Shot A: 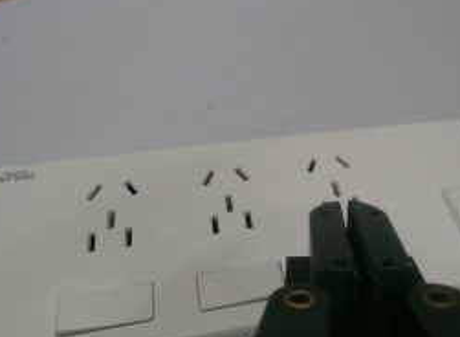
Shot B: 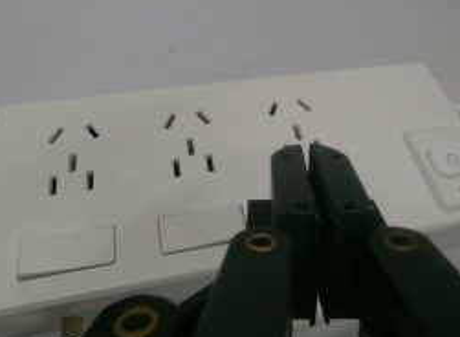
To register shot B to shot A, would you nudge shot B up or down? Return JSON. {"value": "down"}
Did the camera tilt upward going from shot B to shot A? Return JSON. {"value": "yes"}
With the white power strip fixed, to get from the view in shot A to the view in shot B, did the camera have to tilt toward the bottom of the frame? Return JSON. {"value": "yes"}
